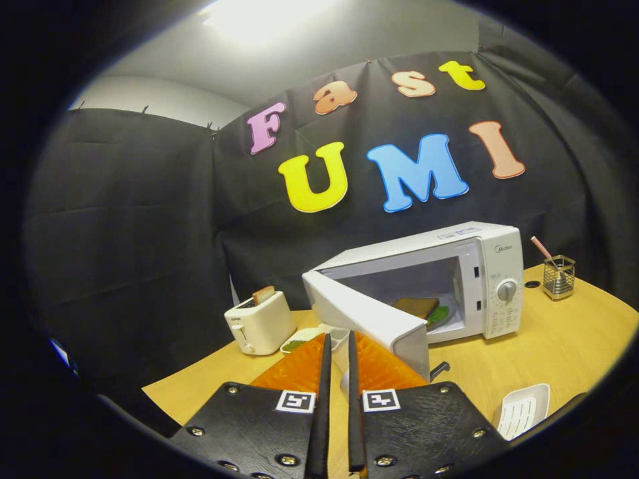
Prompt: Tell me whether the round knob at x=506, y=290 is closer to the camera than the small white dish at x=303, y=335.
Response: yes

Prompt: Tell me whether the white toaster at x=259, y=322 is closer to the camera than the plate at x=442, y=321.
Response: no

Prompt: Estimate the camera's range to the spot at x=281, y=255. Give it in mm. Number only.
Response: 960

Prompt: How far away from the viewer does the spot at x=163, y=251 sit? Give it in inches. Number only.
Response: 30.7

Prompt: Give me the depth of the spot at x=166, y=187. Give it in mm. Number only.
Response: 836

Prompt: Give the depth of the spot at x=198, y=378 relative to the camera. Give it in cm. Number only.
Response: 39.8

